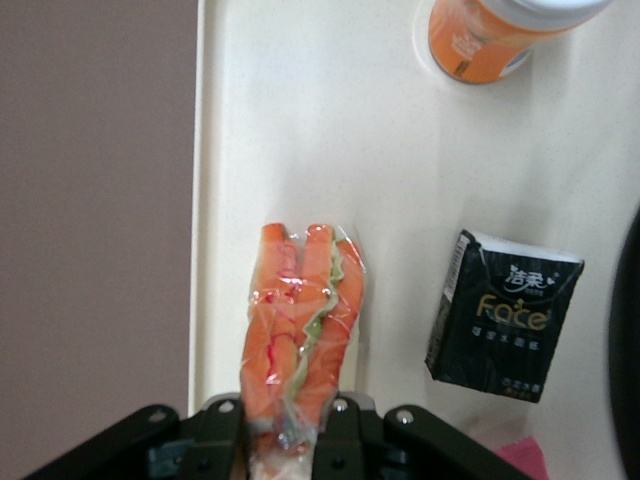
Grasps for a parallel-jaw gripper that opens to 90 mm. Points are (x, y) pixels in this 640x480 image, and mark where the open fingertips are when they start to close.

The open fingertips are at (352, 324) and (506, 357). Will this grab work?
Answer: No

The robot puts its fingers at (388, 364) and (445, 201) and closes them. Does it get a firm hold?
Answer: No

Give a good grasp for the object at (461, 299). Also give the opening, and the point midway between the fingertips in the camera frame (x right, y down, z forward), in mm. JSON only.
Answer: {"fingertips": [[412, 290], [565, 331]], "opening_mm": 80, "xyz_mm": [84, 36, 195]}

